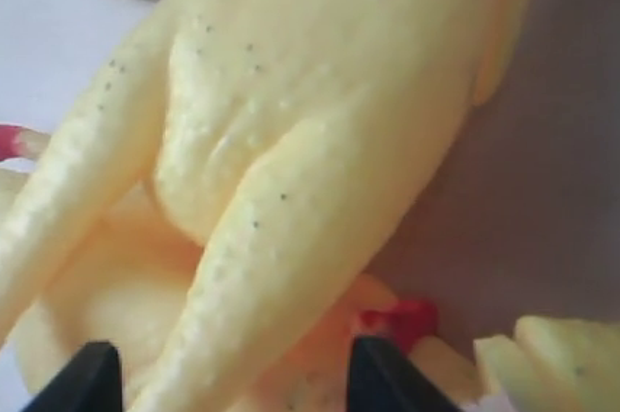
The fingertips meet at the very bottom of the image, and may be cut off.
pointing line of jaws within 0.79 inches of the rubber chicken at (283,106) No.
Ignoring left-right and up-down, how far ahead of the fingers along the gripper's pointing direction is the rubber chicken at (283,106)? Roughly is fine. For the fingertips to be even with the rubber chicken at (283,106), the arm must advance 5 centimetres.
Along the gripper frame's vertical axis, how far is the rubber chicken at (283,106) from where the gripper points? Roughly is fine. The TCP, moving up or down in the gripper frame to center on the rubber chicken at (283,106), needs to go 4 centimetres up.
